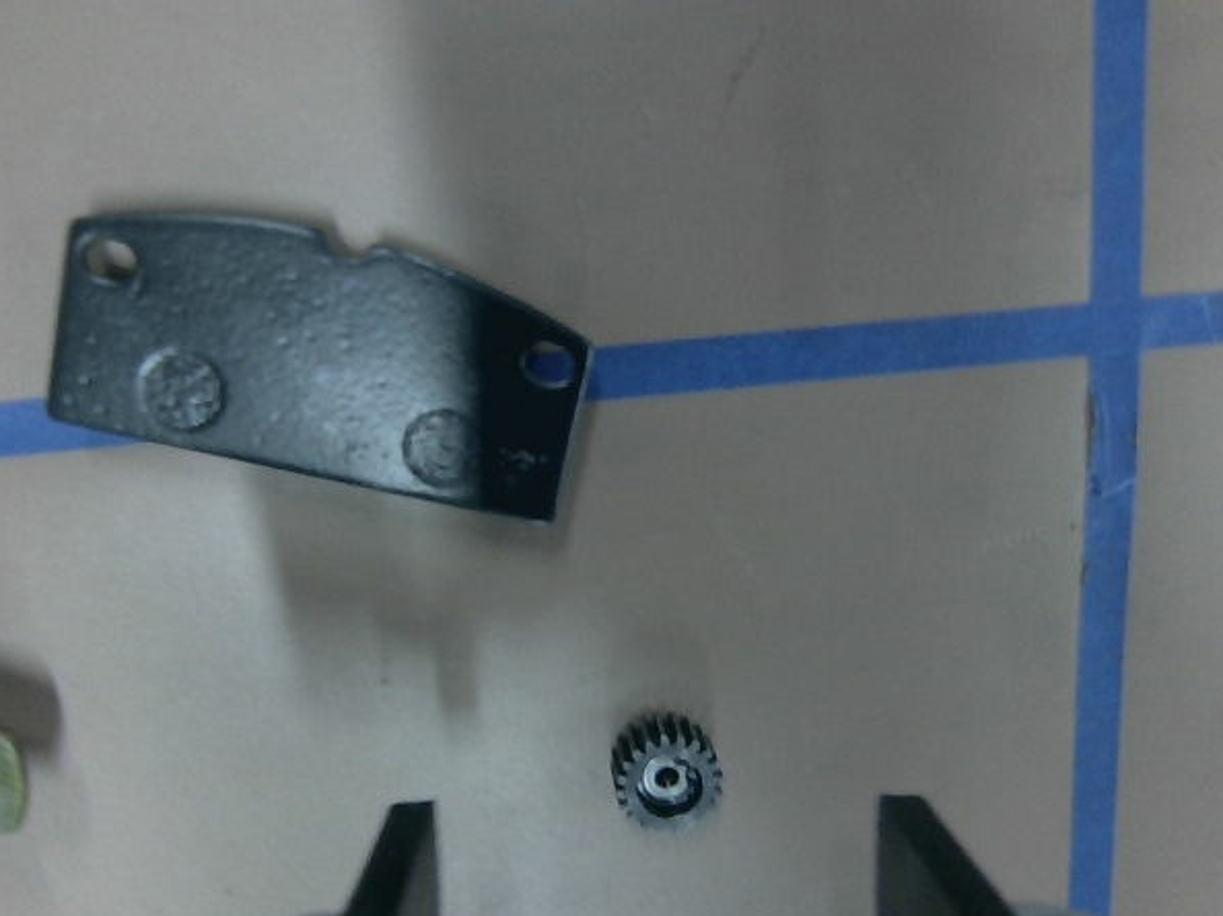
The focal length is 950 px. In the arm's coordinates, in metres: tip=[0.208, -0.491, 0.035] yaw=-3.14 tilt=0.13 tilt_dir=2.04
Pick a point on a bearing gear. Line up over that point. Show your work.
Bearing gear: pixel (664, 756)
Spot straight below the gripper: (632, 747)
Offset right in the image ≈ 0.007 m
Offset up in the image ≈ -0.002 m
Image right, in the arm's axes = (cos(yaw), sin(yaw)) = (cos(-3.14), sin(-3.14)) = (-1.000, -0.002)
Image up, in the arm's axes = (-sin(yaw), cos(yaw)) = (0.002, -1.000)
Move = offset right × image right + offset up × image up = 0.007 × (-1.000, -0.002) + (-0.002) × (0.002, -1.000) = (-0.007, 0.002) m
New position = tip + move = (0.208, -0.491) + (-0.007, 0.002) = (0.201, -0.489) m
Length of the move = √((-0.007)² + 0.002²) = 0.007 m
Lined up before the move (within 0.02 m)? 0.007 < 0.02, so yes
